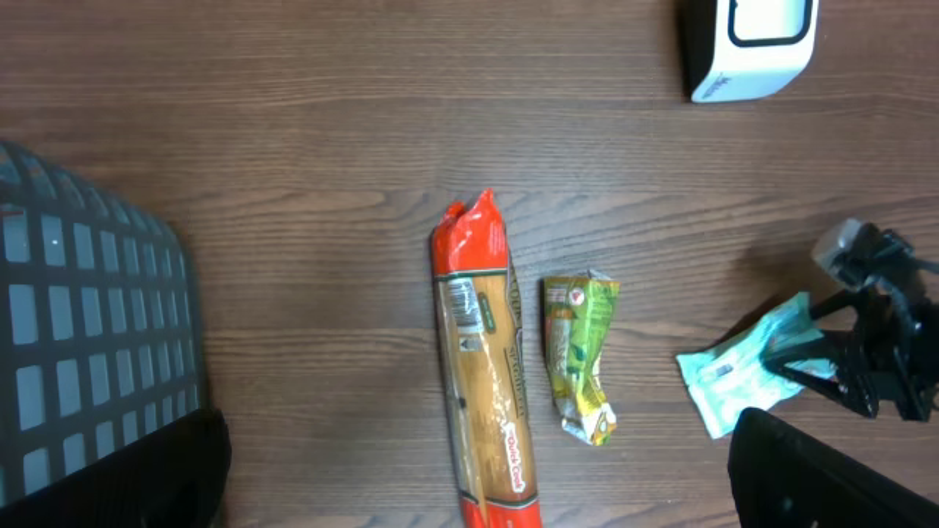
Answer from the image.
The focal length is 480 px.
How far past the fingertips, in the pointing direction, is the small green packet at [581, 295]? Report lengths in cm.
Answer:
25.9 cm
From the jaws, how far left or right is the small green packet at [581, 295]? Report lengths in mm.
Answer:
86 mm right
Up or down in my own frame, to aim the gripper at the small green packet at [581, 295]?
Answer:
down
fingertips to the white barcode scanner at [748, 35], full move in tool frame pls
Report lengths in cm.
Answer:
23.0 cm right / 7.1 cm up / 36.9 cm forward
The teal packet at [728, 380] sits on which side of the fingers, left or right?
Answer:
right
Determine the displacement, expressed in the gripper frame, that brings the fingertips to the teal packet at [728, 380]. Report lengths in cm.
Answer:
22.6 cm right / 20.5 cm down / 26.3 cm forward
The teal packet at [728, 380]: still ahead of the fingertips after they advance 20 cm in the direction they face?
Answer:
yes
